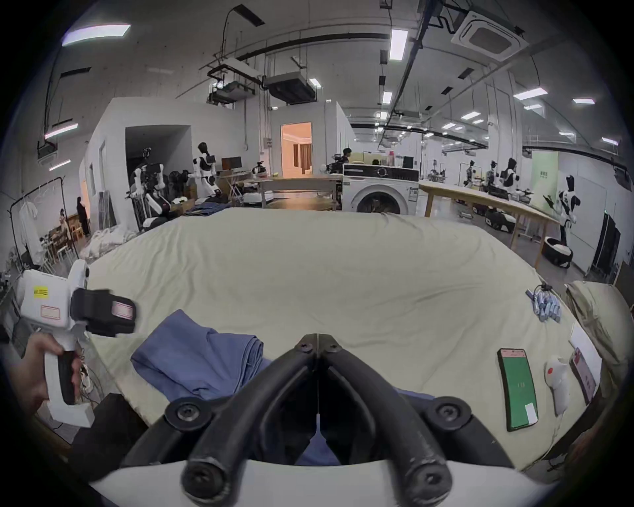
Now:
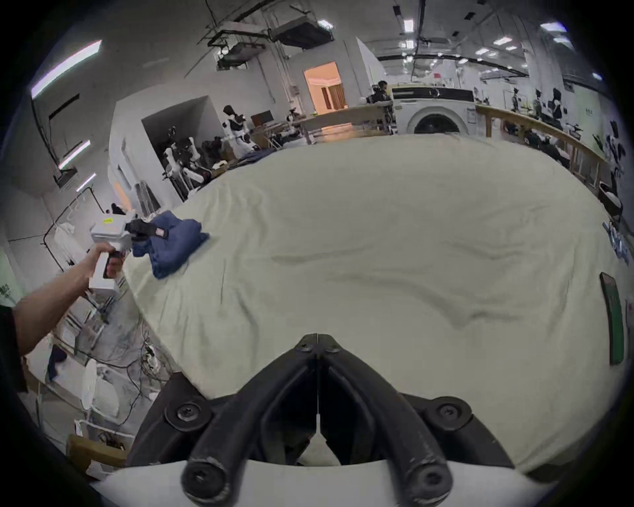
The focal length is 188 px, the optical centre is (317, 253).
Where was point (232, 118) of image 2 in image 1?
[203, 156]
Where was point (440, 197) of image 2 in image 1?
[332, 288]
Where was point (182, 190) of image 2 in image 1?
[140, 214]
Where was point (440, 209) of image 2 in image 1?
[326, 300]
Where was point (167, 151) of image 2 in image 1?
[137, 171]
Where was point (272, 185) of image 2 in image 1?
[211, 250]
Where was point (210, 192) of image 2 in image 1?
[161, 237]
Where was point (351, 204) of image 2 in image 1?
[260, 286]
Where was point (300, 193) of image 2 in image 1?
[228, 267]
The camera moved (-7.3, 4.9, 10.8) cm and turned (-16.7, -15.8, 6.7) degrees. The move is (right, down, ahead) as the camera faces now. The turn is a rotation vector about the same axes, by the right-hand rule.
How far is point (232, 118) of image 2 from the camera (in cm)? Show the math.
In image 1: (203, 156)
Lens distortion: too large to triangulate
Estimated depth ≈ 283.8 cm
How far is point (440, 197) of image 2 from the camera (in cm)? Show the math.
In image 1: (332, 288)
Lens distortion: too large to triangulate
Estimated depth ≈ 28.2 cm
